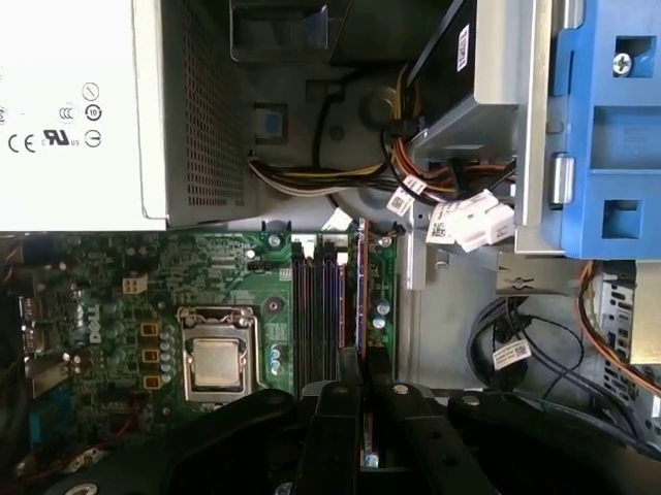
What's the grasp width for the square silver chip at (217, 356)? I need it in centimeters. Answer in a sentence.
The width of the square silver chip at (217, 356) is 3.2 centimeters.
